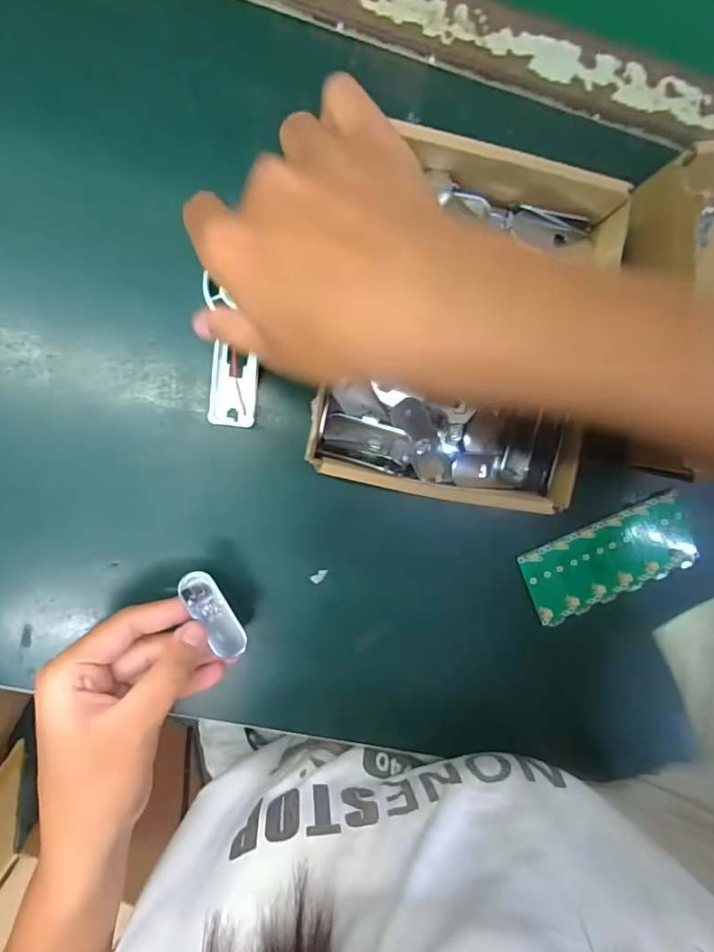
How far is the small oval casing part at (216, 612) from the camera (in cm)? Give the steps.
Edge pixels: (186, 574), (239, 658)
Real span: about 5.3 cm
Apparent span = sqrt((239 - 186)^2 + (658 - 574)^2) = 99 px
Focal length: about 510 px
Distance = focal length * real span / apparent span = 510 * 5.3 / 99 = 27.3 cm
